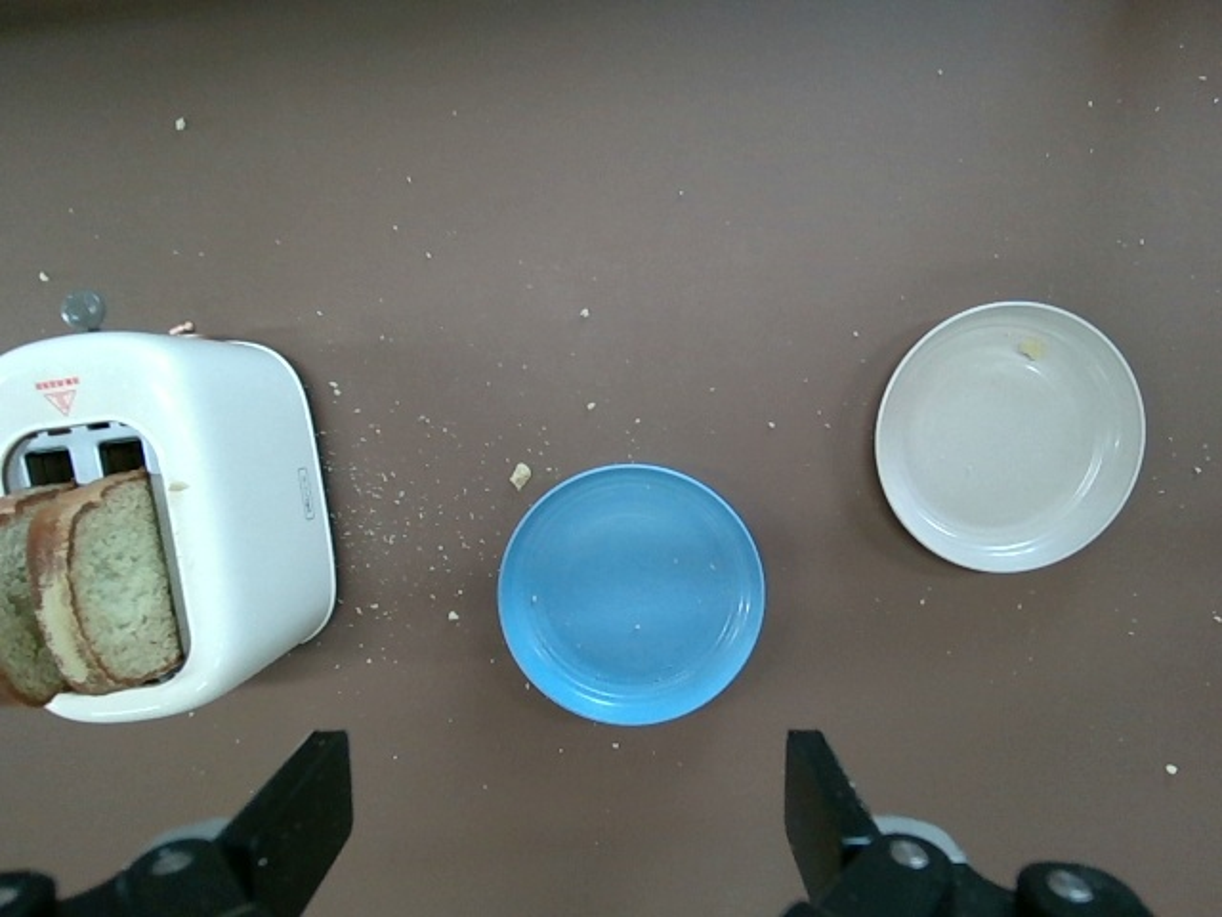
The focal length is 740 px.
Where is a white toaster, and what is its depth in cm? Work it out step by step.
Pixel: (205, 411)
Edge pixels: (137, 333), (199, 706)
Size in the image = sqrt((199 - 137)^2 + (706 - 333)^2) = 378 px
Physical size: about 21.3 cm
Distance from the camera = focal length * physical size / size in the image = 740 * 21.3 / 378 = 41.7 cm
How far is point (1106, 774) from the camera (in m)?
0.58
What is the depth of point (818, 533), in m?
0.57
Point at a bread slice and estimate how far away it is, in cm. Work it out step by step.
Pixel: (104, 606)
Edge pixels: (82, 488), (119, 689)
Size in the image = sqrt((119 - 82)^2 + (689 - 488)^2) = 204 px
Physical size: about 10.2 cm
Distance from the camera = focal length * physical size / size in the image = 740 * 10.2 / 204 = 37.0 cm
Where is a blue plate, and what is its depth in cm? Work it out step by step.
Pixel: (631, 597)
Edge pixels: (499, 595), (764, 595)
Size in the image = 764 - 499 = 265 px
Physical size: about 19.7 cm
Distance from the camera = focal length * physical size / size in the image = 740 * 19.7 / 265 = 55.0 cm
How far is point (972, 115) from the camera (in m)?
0.54
